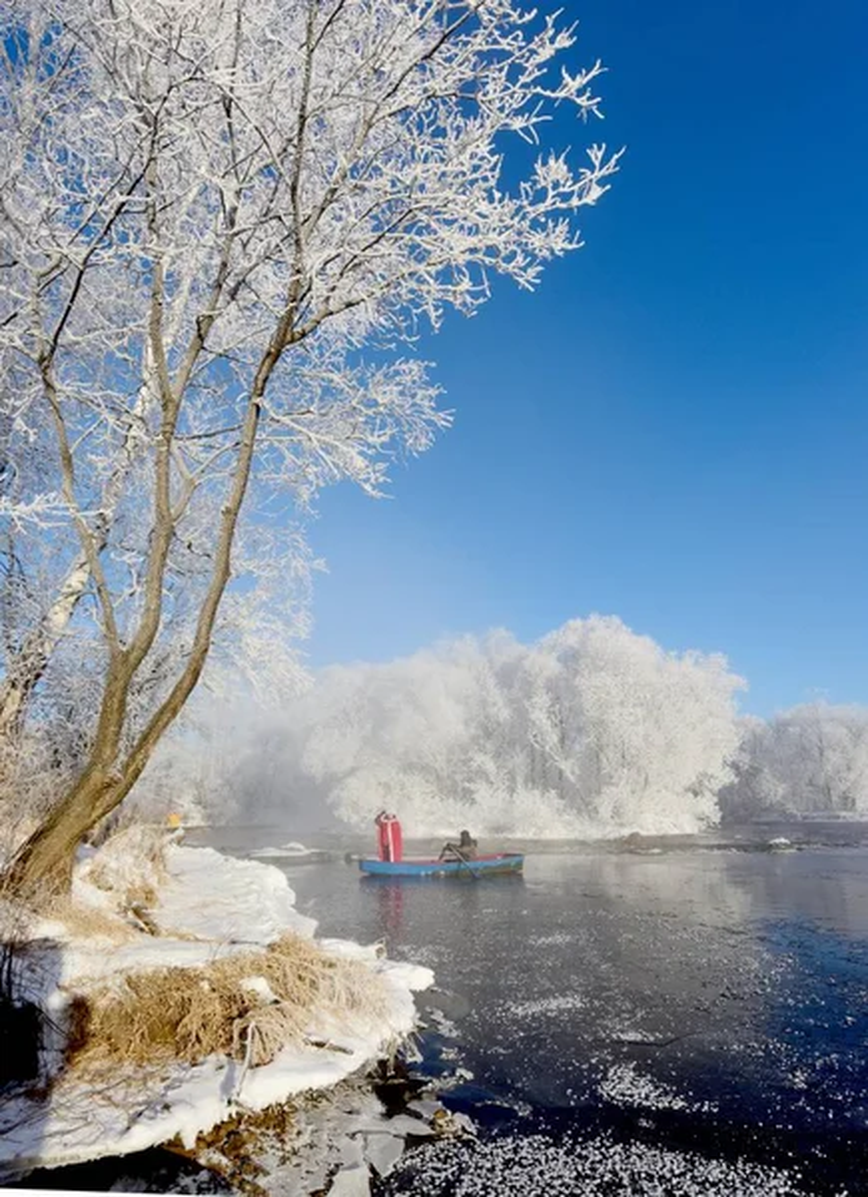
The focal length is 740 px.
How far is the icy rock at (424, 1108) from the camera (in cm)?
612.9
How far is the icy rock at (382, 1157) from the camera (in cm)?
528.3
